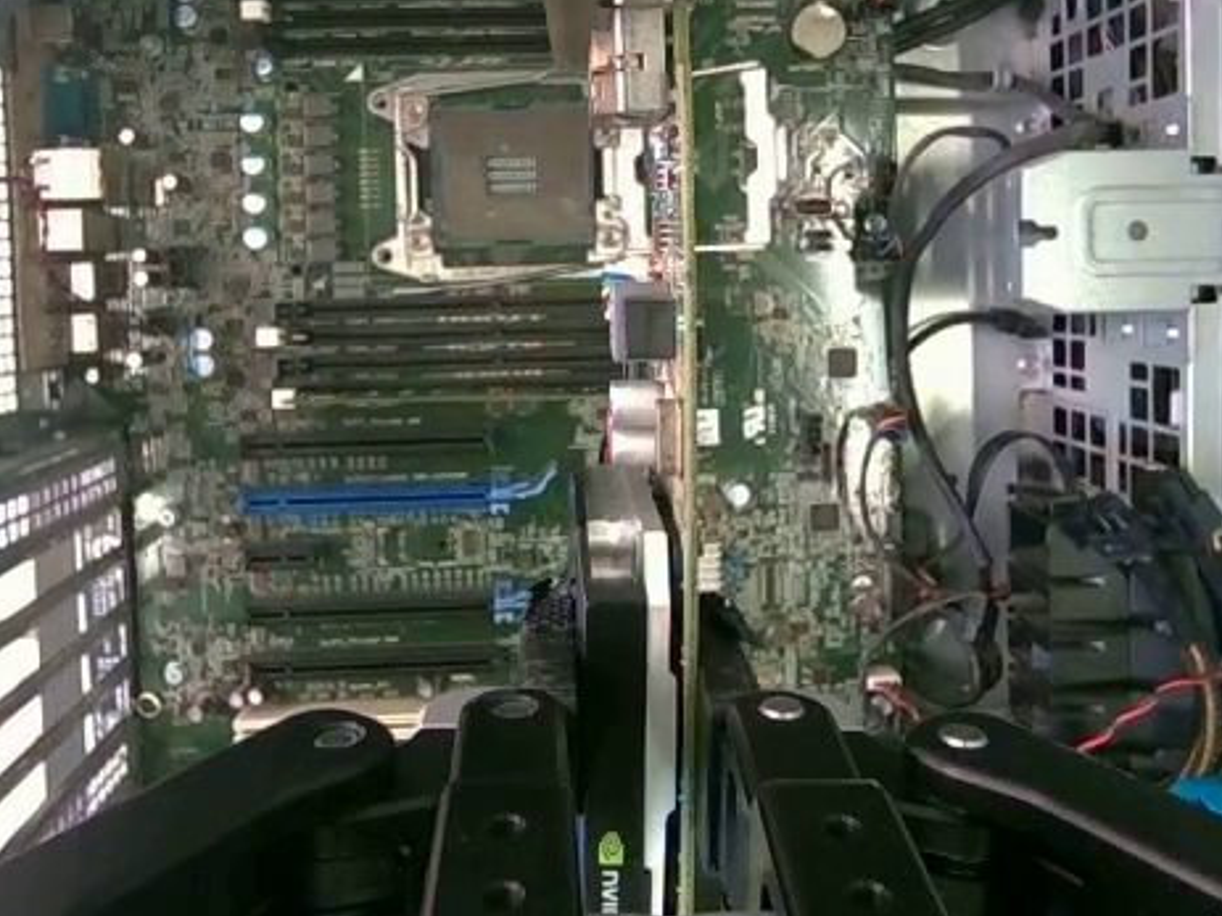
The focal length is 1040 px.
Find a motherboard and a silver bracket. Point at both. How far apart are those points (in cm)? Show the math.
Motherboard: at (386, 223), depth ≈ 37.7 cm
Silver bracket: at (1130, 230), depth ≈ 30.9 cm
Gap in the image plane ≈ 23.5 cm
Depth gap = 37.7 - 30.9 = 6.8 cm
Total distance = √(gap in the image plane² + depth gap²) = √(23.5² + 6.8²) = 24.5 cm
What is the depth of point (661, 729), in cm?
12.9
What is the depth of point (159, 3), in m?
0.372
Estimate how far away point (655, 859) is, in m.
0.130
